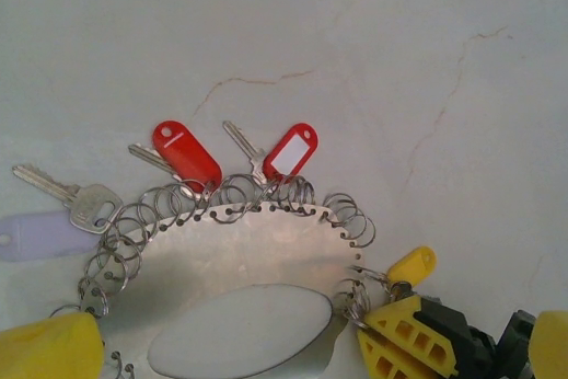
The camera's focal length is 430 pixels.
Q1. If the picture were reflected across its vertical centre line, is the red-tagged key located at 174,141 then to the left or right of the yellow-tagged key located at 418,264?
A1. Right.

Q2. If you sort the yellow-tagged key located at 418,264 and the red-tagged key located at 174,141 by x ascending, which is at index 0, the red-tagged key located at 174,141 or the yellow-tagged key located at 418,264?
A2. The red-tagged key.

